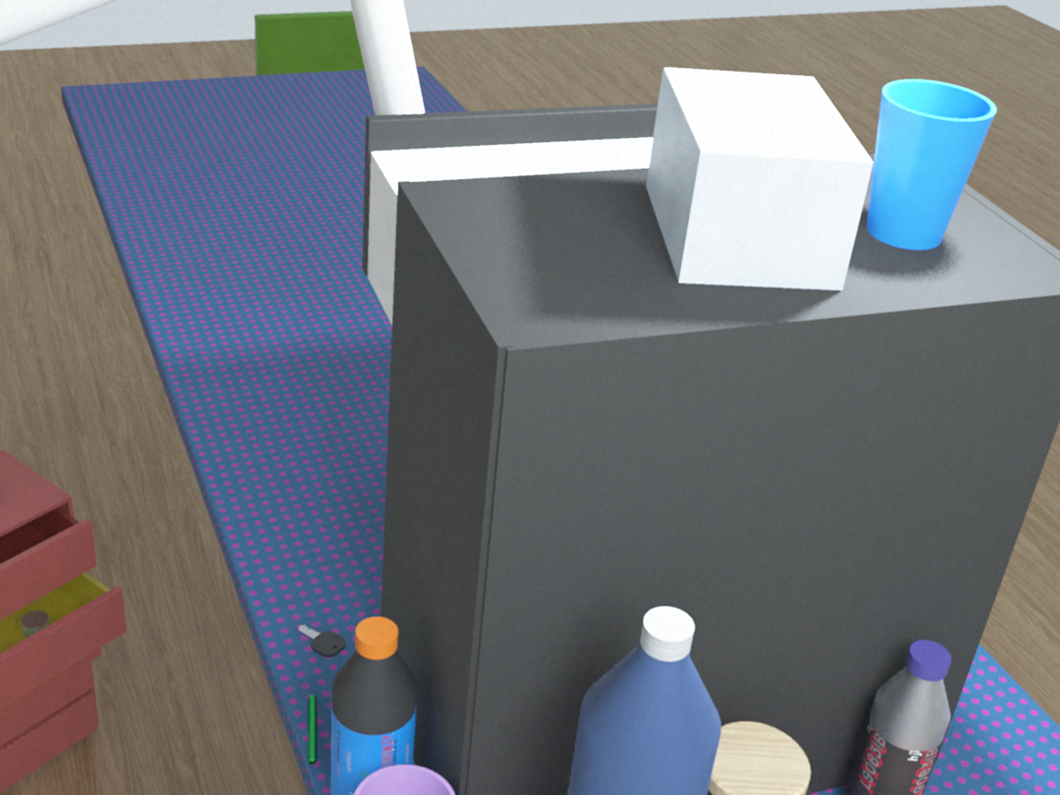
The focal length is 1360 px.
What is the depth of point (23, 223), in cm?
378.2
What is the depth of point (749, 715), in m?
1.024
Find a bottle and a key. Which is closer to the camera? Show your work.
Bottle: at (904, 727), depth ≈ 100.4 cm
Key: at (324, 641), depth ≈ 120.1 cm
Compare the depths: 100.4 < 120.1
Answer: bottle
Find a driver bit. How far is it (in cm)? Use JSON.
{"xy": [312, 730], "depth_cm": 110.8}
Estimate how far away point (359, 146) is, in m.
2.147
